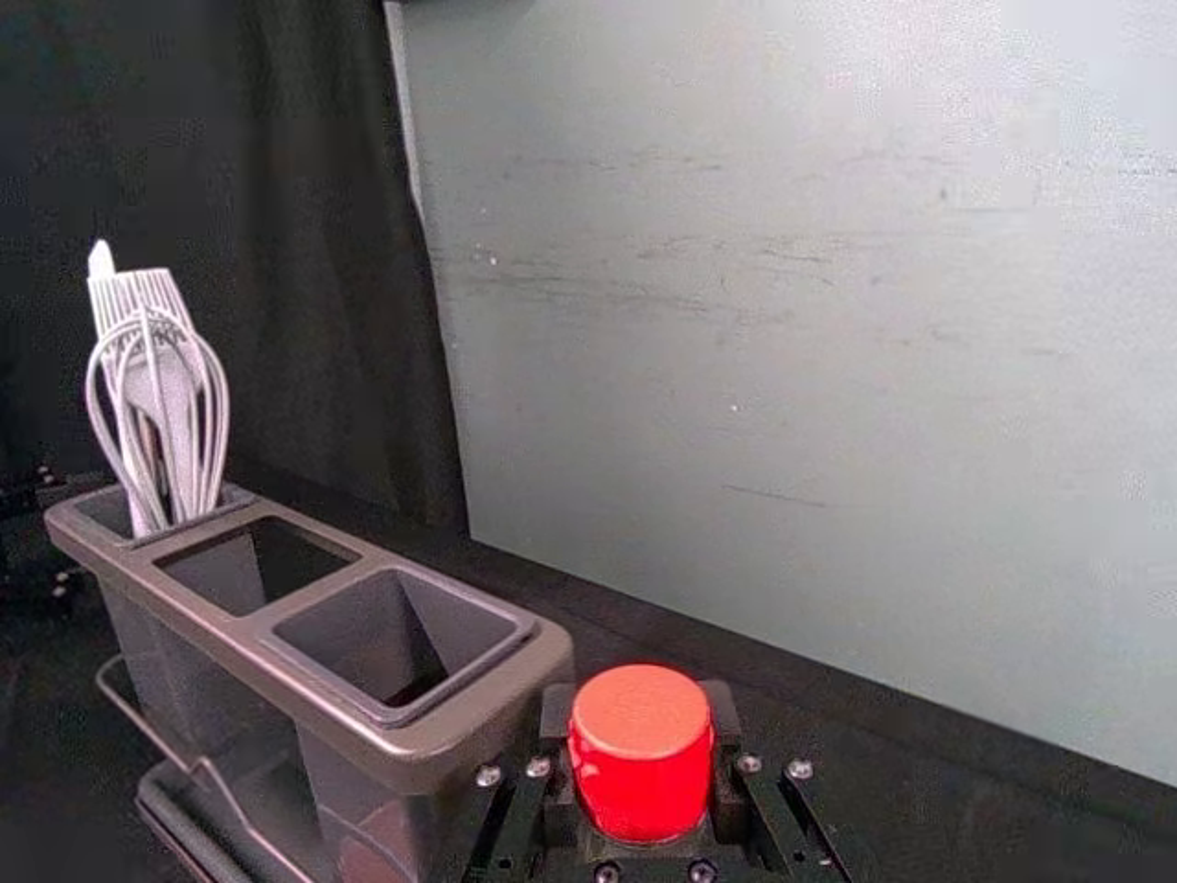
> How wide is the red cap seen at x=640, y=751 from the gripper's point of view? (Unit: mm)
26 millimeters wide.
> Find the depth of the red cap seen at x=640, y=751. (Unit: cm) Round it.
It's about 13 centimeters away.
